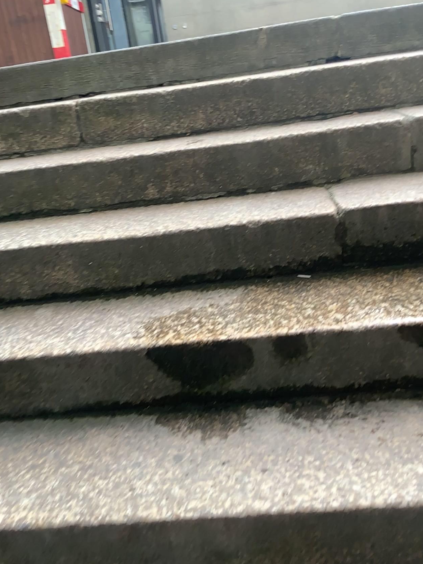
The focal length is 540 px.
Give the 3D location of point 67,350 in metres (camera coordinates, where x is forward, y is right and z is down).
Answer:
(1.28, -0.34, 0.16)

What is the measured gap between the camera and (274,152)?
5.48 feet

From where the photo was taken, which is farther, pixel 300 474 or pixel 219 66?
pixel 219 66

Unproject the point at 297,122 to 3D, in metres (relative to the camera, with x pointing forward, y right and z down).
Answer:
(1.86, 0.30, -0.56)

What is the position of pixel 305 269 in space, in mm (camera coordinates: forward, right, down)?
(1472, 258, -35)

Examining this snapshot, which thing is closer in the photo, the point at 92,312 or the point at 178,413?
the point at 178,413

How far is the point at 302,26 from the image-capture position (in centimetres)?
211

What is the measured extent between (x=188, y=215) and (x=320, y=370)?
61cm

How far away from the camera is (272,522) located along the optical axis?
0.97 meters

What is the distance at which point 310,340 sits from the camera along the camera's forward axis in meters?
1.19

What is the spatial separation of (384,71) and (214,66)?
2.24 feet

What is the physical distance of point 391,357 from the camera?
1197mm

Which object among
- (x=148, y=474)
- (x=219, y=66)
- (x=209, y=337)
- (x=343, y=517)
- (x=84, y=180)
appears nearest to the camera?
(x=343, y=517)

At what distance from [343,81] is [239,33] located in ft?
1.74

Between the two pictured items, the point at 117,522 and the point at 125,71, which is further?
the point at 125,71

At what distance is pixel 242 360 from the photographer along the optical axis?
4.04 ft

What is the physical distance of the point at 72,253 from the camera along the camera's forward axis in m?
1.52

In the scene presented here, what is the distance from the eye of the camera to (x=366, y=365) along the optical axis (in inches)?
47.5

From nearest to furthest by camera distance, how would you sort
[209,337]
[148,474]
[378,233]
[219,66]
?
[148,474], [209,337], [378,233], [219,66]

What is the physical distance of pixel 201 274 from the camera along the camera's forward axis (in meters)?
1.52

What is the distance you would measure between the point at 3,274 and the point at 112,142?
68 cm

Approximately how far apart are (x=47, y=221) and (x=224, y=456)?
1.01m

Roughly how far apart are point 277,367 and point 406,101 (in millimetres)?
1136
